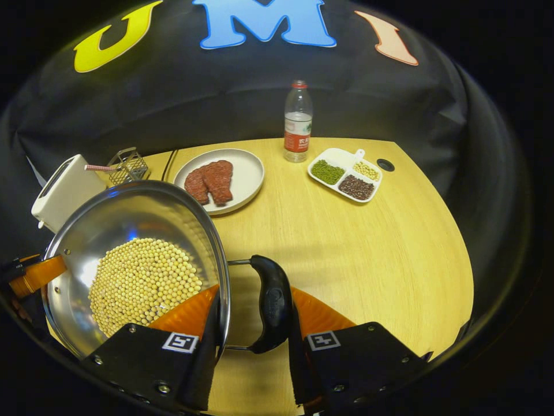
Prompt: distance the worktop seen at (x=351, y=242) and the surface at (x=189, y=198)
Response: around 275 millimeters

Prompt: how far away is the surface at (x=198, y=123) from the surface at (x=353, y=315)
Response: around 635 millimeters

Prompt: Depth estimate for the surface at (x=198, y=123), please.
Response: around 465 millimeters

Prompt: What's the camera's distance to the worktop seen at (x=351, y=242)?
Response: around 308 millimeters

